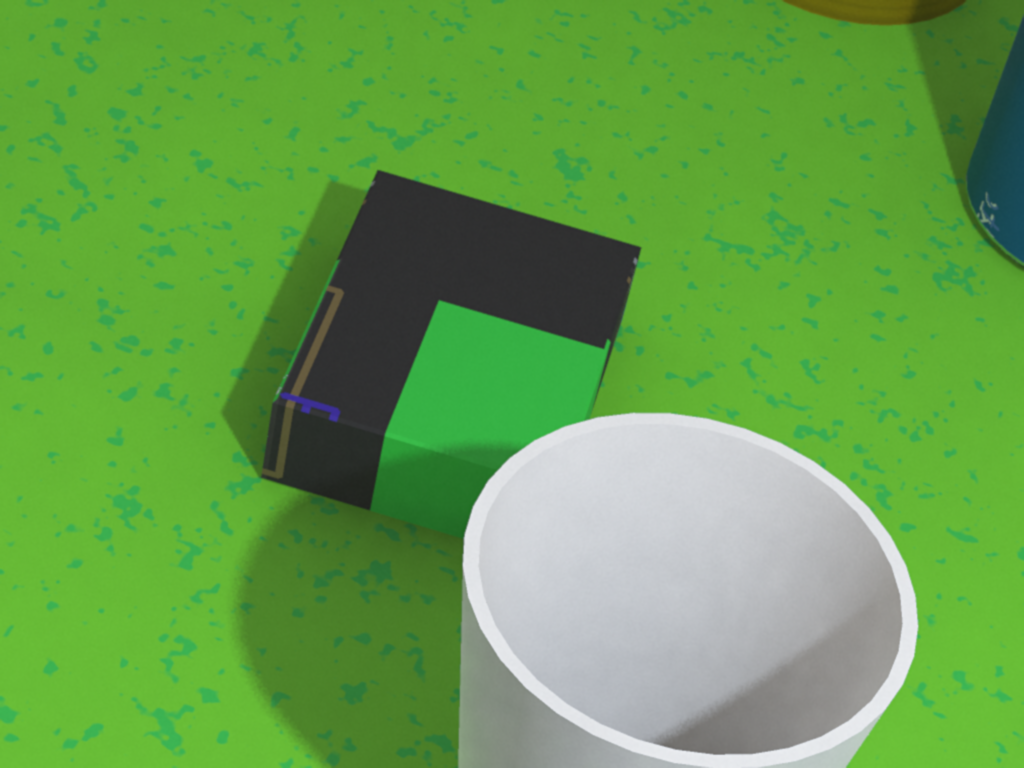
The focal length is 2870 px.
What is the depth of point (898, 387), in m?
0.745
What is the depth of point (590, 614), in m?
0.612
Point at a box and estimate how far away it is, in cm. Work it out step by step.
Position in the image: (444, 351)
Endpoints: (310, 320), (593, 405)
Apparent size = √((593 − 310)² + (405 − 320)²) = 295 px
Actual size ≈ 7.1 cm
Distance from the camera = focal length × actual size ÷ apparent size = 2870 × 7.1 ÷ 295 = 69.1 cm
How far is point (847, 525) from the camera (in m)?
0.577
